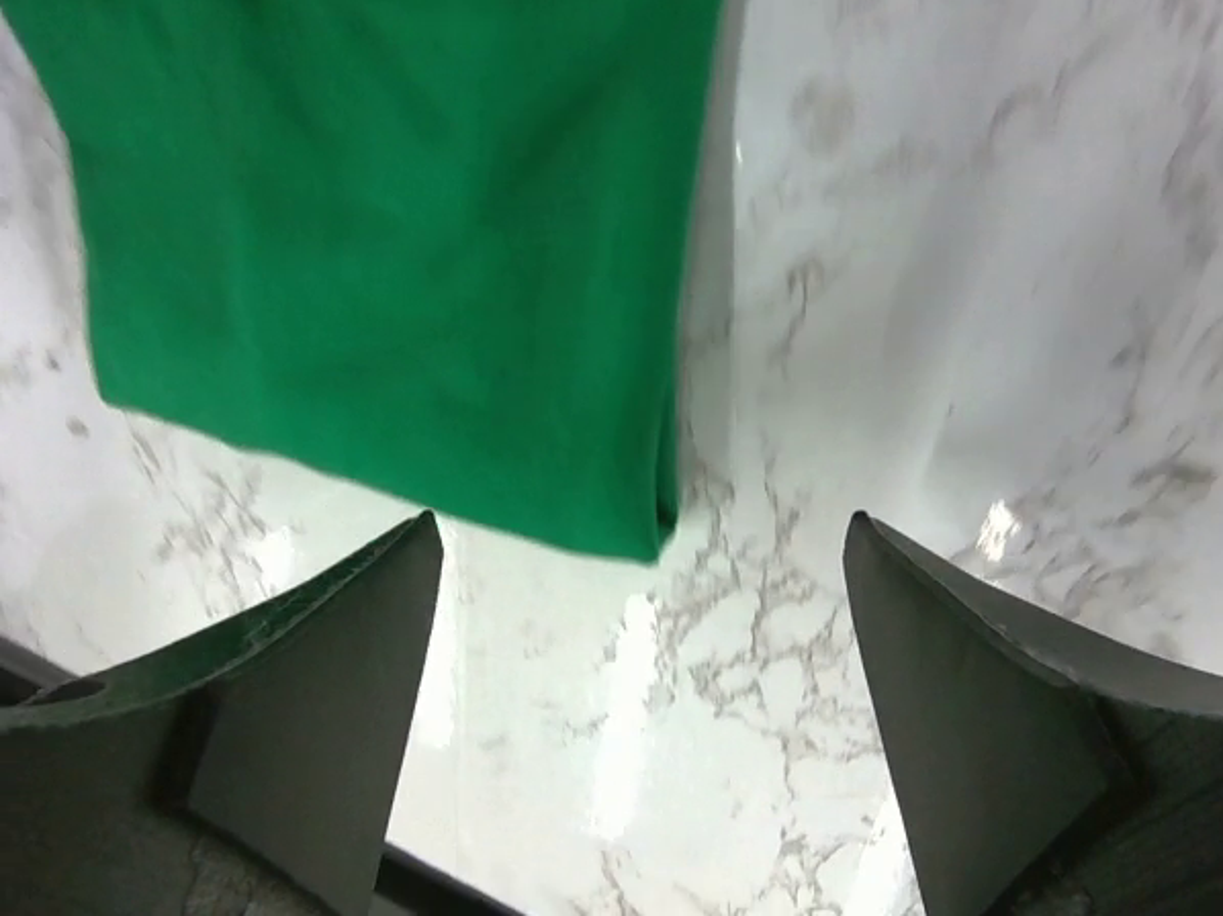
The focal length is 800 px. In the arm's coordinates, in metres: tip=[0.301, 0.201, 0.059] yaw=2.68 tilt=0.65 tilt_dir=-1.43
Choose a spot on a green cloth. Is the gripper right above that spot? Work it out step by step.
Green cloth: at (383, 168)
Going straight down, the gripper lands at: (717, 455)
Error right in the picture ~ -0.066 m
Error up in the picture ~ 0.065 m
Picture right, in the arm's axes = (cos(yaw), sin(yaw)) = (cos(2.68), sin(2.68)) = (-0.895, 0.445)
Picture up, in the arm's axes = (-sin(yaw), cos(yaw)) = (-0.445, -0.895)
Move = error right * picture right + error up * picture up = -0.066 * (-0.895, 0.445) + 0.065 * (-0.445, -0.895) = (0.030, -0.088) m
New position = tip + move = (0.301, 0.201) + (0.030, -0.088) = (0.331, 0.113) m
Length of the move = sqrt(0.030**2 + (-0.088)**2) = 0.093 m
Lined up (within 0.02 m)? 0.093 >= 0.02, so no
